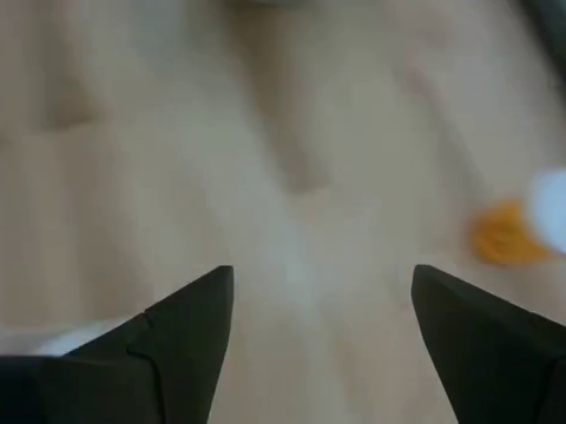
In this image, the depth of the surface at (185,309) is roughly 3.0 inches.
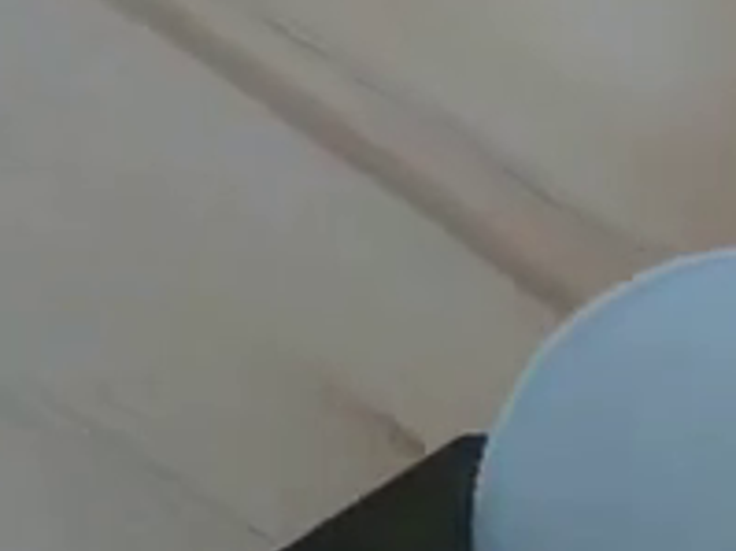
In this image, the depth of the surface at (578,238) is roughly 6.1 inches.
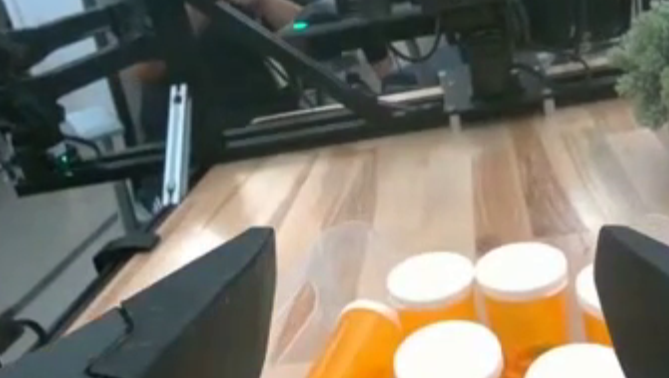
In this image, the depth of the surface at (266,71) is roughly 35.3 inches.
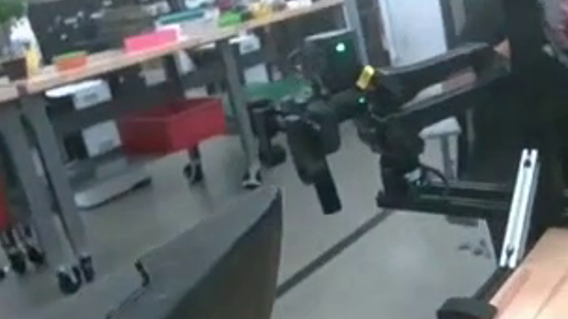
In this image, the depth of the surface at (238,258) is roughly 3.3 inches.
